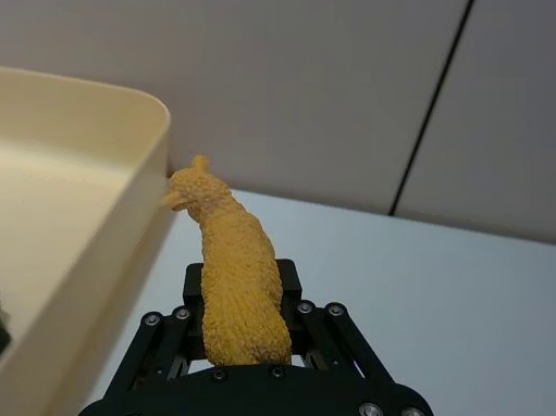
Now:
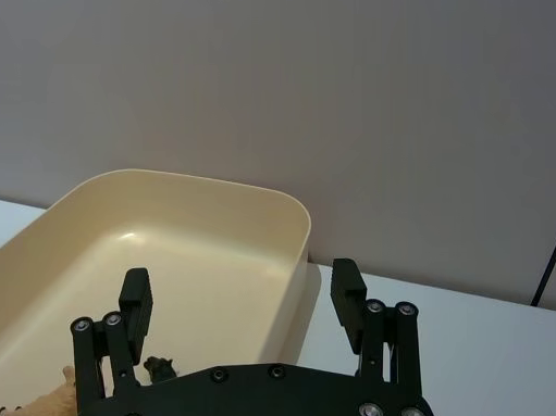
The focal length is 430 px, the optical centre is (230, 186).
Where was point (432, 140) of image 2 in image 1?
[299, 24]
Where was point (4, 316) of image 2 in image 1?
out of view
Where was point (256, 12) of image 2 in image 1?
out of view
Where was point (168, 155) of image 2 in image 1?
[0, 43]
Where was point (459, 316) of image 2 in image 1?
[320, 226]
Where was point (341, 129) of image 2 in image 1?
[203, 8]
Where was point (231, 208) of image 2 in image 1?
[79, 110]
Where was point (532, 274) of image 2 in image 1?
[388, 181]
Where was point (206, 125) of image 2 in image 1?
[46, 0]
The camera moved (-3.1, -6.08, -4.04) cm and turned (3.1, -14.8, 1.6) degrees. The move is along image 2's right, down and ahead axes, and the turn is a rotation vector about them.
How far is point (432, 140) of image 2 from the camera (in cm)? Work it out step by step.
Match in image 1: (299, 24)
Lens distortion: small
With the camera's turn undone = (299, 24) rotated by (-3.1, 14.8, -1.6) degrees = (413, 35)
Parallax in y = 35 - 140 = -105 px
Pixels from centre = 35 - 186 = -151 px
Depth = (focal length * move down - pixels from centre * move ahead) / parallax = (430 * (-6.08) - (-151) * (-4.04)) / (-105) = (-2614.4 - 610.04) / (-105) = -3224.44 / (-105) = 30.7 cm
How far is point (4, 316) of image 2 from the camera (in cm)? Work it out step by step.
Match in image 1: out of view, so can't triangulate
Estimated depth ≈ 37.4 cm
